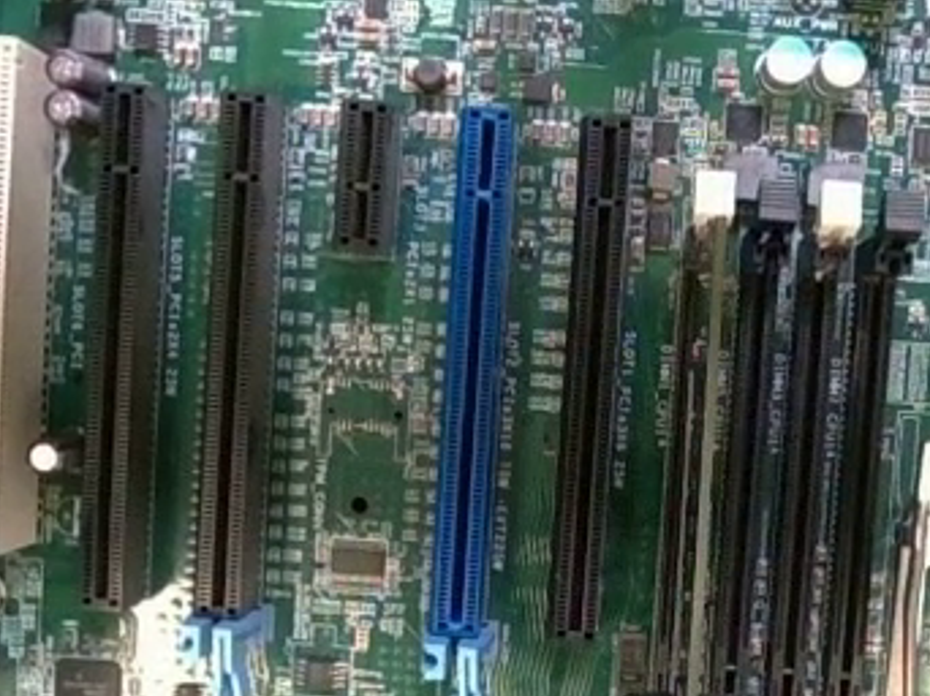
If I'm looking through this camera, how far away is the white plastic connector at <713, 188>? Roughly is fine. 7 inches
